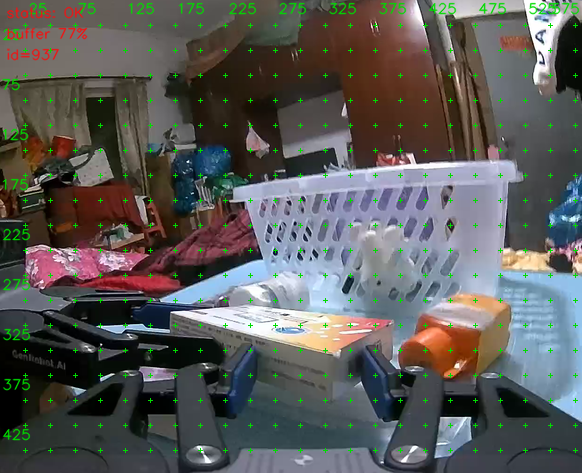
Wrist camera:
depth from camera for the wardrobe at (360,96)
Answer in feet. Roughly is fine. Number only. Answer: 8
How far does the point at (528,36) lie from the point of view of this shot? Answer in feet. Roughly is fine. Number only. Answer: 6
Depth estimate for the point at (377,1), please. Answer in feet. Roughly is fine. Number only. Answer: 7
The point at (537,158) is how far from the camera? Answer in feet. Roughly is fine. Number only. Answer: 7
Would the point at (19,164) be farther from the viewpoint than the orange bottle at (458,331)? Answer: yes
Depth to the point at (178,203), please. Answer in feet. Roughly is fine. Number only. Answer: 12
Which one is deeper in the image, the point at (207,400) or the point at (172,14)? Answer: point at (172,14)
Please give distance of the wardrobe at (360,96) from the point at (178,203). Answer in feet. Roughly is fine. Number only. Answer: 7
